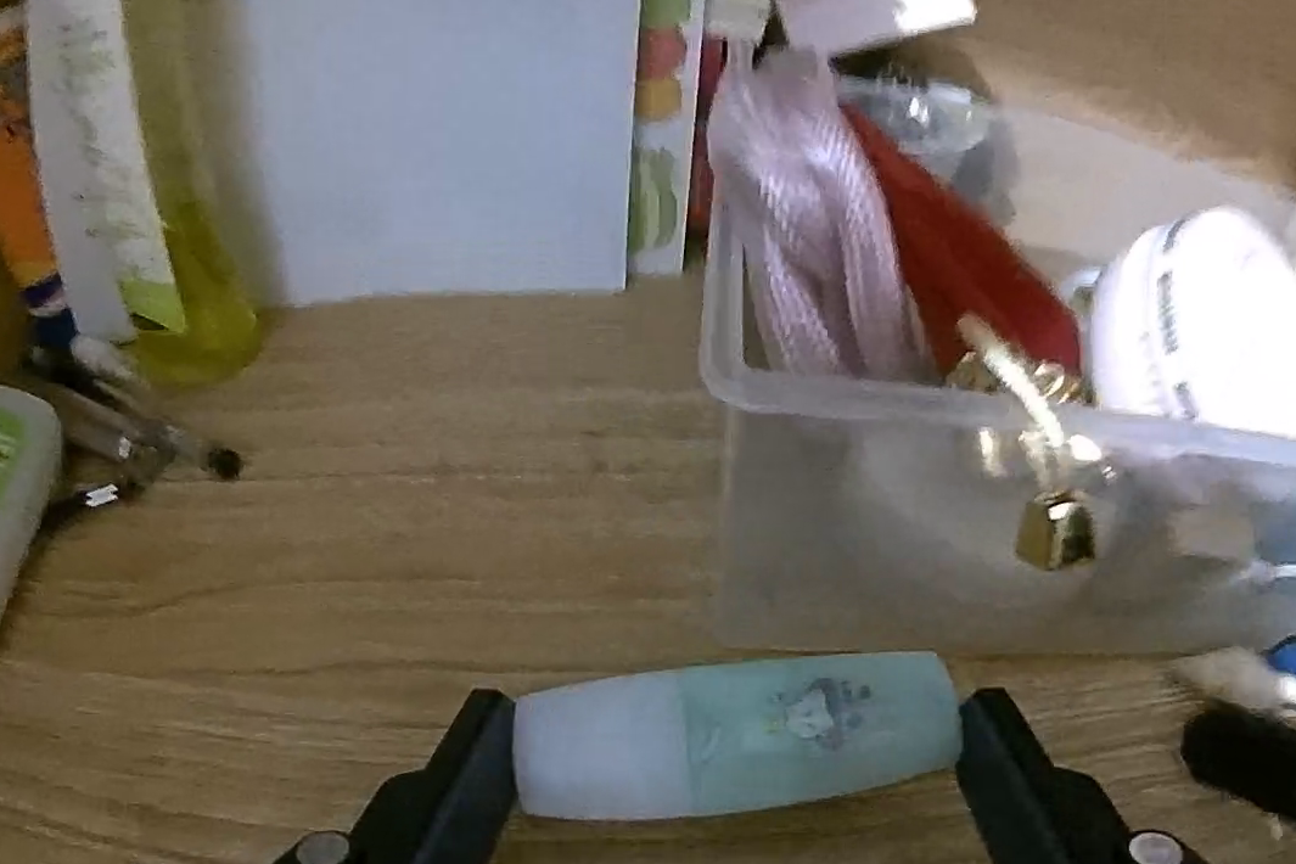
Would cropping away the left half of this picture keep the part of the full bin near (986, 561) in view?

yes

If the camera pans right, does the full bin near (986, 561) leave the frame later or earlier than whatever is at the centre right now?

later

